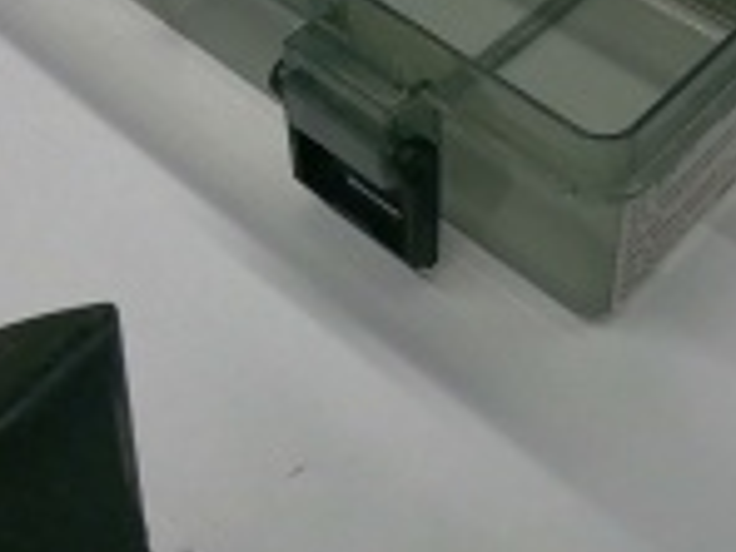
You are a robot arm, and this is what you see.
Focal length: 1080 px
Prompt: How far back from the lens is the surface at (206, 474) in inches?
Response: Depth: 6.0 inches.

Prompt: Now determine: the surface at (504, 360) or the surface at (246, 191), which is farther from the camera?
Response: The surface at (246, 191) lies farther out.

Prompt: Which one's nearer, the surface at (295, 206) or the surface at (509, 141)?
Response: It's the surface at (509, 141).

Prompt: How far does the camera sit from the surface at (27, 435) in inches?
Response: It's roughly 2.9 inches from the lens.

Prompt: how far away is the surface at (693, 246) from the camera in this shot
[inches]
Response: The depth is 6.3 inches.

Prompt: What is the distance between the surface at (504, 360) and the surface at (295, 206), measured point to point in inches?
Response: 1.7 inches or so.

